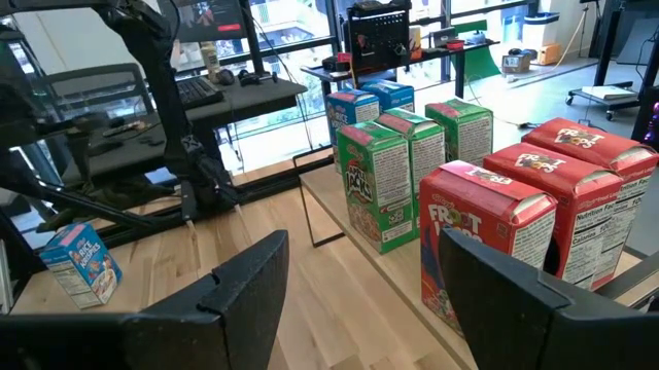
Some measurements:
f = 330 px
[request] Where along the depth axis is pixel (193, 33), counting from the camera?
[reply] The distance between the camera and pixel (193, 33) comes out to 121.6 cm.
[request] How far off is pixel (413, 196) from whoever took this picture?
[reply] Pixel (413, 196) sits 33.7 cm from the camera.
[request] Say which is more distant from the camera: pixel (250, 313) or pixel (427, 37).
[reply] Of pixel (250, 313) and pixel (427, 37), the more distant from the viewpoint is pixel (427, 37).
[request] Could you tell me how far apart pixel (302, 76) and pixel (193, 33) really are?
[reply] Between pixel (302, 76) and pixel (193, 33), the distance is 243.8 cm.
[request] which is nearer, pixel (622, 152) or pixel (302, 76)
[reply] In the depth comparison of pixel (622, 152) and pixel (302, 76), the closer one is pixel (622, 152).
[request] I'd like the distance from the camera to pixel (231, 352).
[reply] The estimated depth of pixel (231, 352) from the camera is 6.4 cm.
